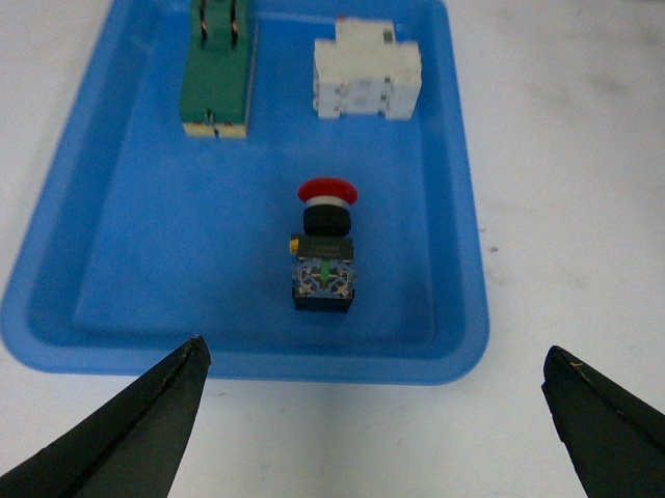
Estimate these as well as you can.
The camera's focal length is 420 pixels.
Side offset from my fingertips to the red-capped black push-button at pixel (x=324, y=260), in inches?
The off-center distance of the red-capped black push-button at pixel (x=324, y=260) from the gripper centerline is 0.5 inches to the left.
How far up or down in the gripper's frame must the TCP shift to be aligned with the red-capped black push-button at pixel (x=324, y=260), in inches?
The up/down move of the end effector in its own frame that lines it up with the red-capped black push-button at pixel (x=324, y=260) is 2.0 inches down.
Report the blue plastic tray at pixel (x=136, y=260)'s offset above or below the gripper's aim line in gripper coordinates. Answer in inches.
The gripper's vertical error to the blue plastic tray at pixel (x=136, y=260), expressed in its own frame, is 2.6 inches down.
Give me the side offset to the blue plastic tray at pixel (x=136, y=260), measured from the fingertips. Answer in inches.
The off-center distance of the blue plastic tray at pixel (x=136, y=260) from the gripper centerline is 5.2 inches to the left.
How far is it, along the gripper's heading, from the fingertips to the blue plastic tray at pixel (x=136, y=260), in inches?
Ignoring sideways offset, the blue plastic tray at pixel (x=136, y=260) is ahead of the fingertips along the approach axis by 5.9 inches.
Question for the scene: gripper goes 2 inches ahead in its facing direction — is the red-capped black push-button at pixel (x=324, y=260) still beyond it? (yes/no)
Yes
